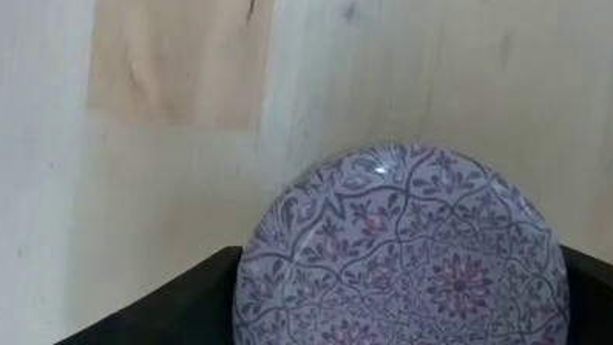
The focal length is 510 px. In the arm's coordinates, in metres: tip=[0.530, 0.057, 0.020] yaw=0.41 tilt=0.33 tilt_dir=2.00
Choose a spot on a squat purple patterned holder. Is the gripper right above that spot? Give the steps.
Squat purple patterned holder: at (403, 297)
Where the gripper would land: (404, 276)
Error right in the image ~ -0.002 m
Error up in the image ~ 0.000 m
Image right, in the arm's axes = (cos(yaw), sin(yaw)) = (cos(0.41), sin(0.41)) = (0.917, 0.399)
Image up, in the arm's axes = (-sin(yaw), cos(yaw)) = (-0.399, 0.917)
Move = error right * image right + error up * image up = -0.002 * (0.917, 0.399) + 0.000 * (-0.399, 0.917) = (-0.002, -0.001) m
New position = tip + move = (0.530, 0.057) + (-0.002, -0.001) = (0.528, 0.056) m
Length of the move = sqrt((-0.002)**2 + (-0.001)**2) = 0.002 m
Lined up (within 0.02 m)? 0.002 < 0.02, so yes
